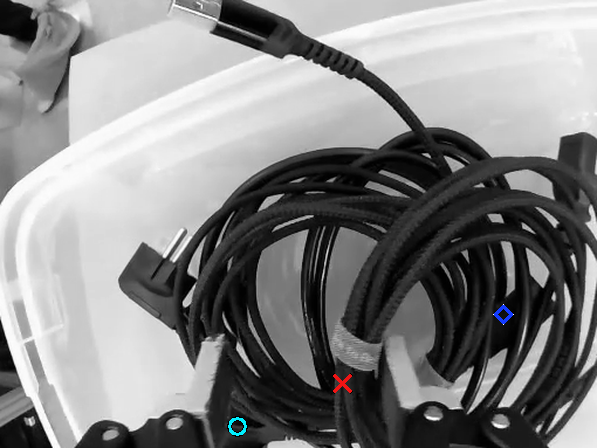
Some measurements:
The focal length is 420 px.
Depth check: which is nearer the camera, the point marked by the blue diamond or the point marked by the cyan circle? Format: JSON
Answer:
{"answer": "point marked by the blue diamond"}
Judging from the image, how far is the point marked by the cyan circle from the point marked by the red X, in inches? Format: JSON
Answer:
{"answer_in": 3.6}
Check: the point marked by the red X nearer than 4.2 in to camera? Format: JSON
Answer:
{"answer": false}
